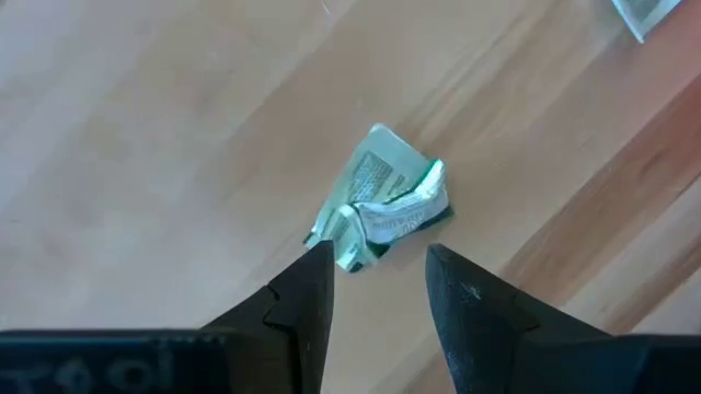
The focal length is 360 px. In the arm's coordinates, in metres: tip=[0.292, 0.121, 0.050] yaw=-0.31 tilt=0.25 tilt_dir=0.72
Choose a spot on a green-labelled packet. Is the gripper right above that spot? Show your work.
Green-labelled packet: at (386, 203)
Going straight down, the gripper lands at: (363, 230)
Offset right in the picture ≈ 0.011 m
Offset up in the picture ≈ 0.011 m
Picture right, in the arm's axes = (cos(yaw), sin(yaw)) = (cos(-0.31), sin(-0.31)) = (0.952, -0.305)
Picture up, in the arm's axes = (-sin(yaw), cos(yaw)) = (0.305, 0.952)
Move = offset right * picture right + offset up * picture up = 0.011 * (0.952, -0.305) + 0.011 * (0.305, 0.952) = (0.014, 0.007) m
Goal = tip + move = (0.292, 0.121) + (0.014, 0.007) = (0.306, 0.128) m
Length of the move = sqrt(0.014^2 + 0.007^2) = 0.016 m
Lined up (within 0.02 m)? 0.016 < 0.02, so yes
